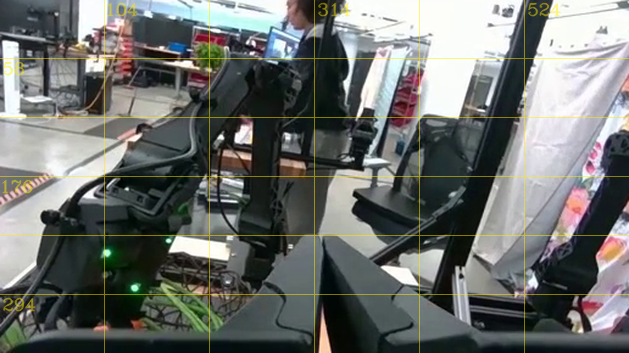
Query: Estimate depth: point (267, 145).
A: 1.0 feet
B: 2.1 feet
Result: B
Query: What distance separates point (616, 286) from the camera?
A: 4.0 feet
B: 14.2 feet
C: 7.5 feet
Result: C
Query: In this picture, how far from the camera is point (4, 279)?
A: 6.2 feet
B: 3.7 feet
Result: A
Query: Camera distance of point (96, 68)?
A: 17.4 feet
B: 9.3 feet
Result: A
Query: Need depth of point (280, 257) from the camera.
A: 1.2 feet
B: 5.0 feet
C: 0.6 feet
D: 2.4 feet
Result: D
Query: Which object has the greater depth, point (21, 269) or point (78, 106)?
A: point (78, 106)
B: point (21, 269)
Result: A
